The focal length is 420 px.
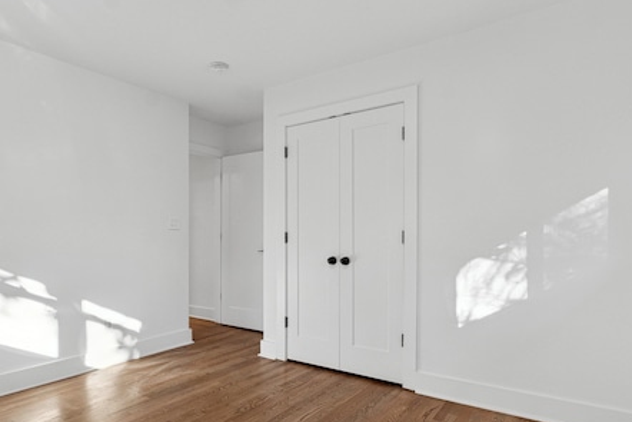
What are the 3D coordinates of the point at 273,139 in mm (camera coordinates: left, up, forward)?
(429, 685, 4067)

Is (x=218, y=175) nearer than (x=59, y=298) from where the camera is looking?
No

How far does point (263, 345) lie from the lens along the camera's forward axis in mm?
4011

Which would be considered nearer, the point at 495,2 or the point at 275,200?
the point at 495,2

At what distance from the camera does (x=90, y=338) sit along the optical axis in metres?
3.41

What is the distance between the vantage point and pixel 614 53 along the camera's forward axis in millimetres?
2762

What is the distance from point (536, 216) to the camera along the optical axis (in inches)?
114

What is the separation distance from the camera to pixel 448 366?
3.13 meters

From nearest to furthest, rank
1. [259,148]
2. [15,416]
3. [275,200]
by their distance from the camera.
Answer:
[15,416], [275,200], [259,148]

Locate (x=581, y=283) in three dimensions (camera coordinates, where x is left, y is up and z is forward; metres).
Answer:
(-1.58, -0.45, 2.75)

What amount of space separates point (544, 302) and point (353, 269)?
1.34 meters

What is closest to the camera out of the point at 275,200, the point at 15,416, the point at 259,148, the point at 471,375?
the point at 15,416

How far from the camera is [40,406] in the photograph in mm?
2599

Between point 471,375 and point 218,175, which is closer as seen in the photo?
point 471,375

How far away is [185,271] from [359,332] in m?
2.02

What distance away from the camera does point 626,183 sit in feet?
8.80

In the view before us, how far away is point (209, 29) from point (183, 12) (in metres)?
0.27

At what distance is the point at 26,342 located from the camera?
2.93 m

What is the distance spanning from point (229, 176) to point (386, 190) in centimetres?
258

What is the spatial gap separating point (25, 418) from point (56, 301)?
1.00 metres

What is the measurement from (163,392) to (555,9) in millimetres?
3720

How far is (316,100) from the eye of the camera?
3.84 m

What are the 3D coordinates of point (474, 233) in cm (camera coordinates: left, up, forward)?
(-108, -17, 309)
